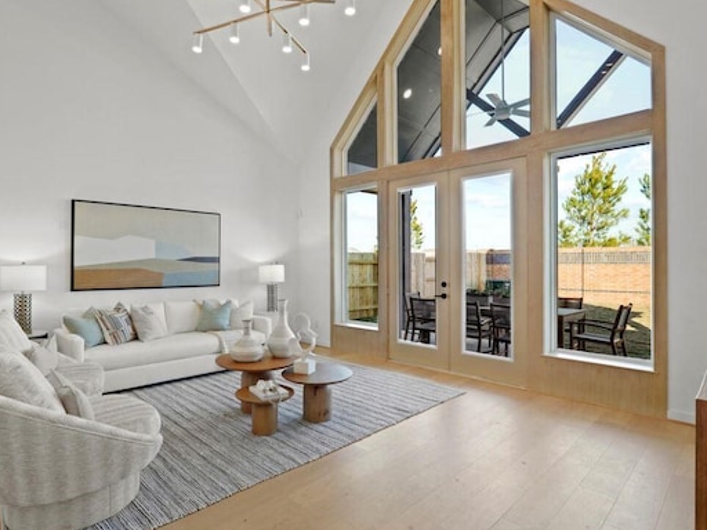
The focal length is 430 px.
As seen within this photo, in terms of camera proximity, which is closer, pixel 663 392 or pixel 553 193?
pixel 663 392

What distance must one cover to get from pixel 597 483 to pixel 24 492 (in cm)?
288

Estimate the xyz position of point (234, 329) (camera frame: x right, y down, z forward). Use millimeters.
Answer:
(-1450, 776, 5044)

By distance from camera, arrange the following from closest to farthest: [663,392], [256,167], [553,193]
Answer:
[663,392], [553,193], [256,167]

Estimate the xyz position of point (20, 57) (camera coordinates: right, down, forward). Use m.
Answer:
(-3.39, -2.11, 4.15)

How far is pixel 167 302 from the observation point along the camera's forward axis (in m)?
4.88

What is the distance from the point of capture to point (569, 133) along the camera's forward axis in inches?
159

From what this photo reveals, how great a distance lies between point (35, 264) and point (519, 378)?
200 inches

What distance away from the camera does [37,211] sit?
14.0 ft

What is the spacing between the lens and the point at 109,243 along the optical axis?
4.73m

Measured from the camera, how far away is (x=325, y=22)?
17.0ft

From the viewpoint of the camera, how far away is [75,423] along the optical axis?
1.76 meters

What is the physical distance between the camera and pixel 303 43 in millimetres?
5283

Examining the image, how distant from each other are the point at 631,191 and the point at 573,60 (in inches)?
53.8

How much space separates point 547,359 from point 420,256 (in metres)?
1.79

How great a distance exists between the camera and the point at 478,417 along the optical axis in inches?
136

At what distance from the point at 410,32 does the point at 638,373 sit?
175 inches

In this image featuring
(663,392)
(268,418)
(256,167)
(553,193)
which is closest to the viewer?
(268,418)

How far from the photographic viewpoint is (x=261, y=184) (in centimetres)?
627

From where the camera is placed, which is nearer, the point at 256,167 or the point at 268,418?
the point at 268,418

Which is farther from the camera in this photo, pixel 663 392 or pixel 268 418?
pixel 663 392

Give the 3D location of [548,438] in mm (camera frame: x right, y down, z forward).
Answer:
(1379, 1232, 3088)

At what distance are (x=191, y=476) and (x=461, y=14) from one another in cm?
520
